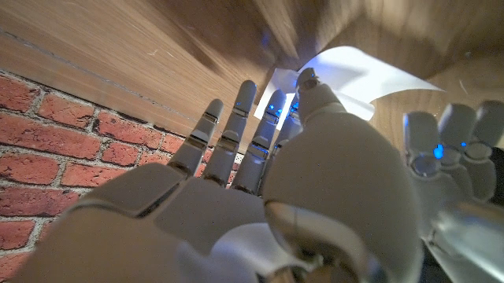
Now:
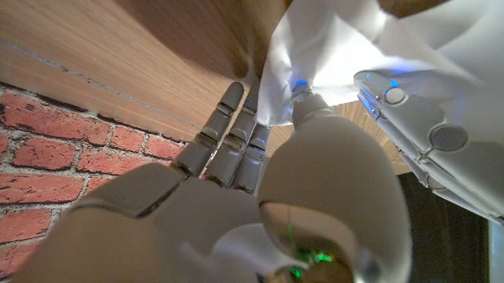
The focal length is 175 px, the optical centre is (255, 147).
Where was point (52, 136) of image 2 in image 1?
[124, 141]
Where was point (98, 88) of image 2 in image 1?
[157, 106]
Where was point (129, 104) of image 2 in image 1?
[174, 115]
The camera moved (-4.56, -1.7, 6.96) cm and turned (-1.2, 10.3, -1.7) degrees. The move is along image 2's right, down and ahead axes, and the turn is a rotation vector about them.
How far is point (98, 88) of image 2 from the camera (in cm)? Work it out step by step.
In image 1: (157, 106)
Lens distortion: small
Without the rotation = (157, 106) rotated by (1.2, -10.3, 1.7) degrees = (111, 93)
Parallax in x = 111 - 98 = 13 px
Pixels from centre = 111 - 255 = -144 px
Depth = (focal length * move right - pixels from centre * move ahead) / parallax = (175 * (-4.56) - (-144) * 6.96) / 13 = (-798 - (-1002.24)) / 13 = 204.24 / 13 = 15.7 cm
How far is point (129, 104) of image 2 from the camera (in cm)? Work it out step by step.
In image 1: (174, 115)
Lens distortion: small
Without the rotation = (174, 115) rotated by (1.2, -10.3, 1.7) degrees = (133, 104)
Parallax in x = 133 - 129 = 4 px, too small to triangulate
Estimated depth ≈ 18.2 cm
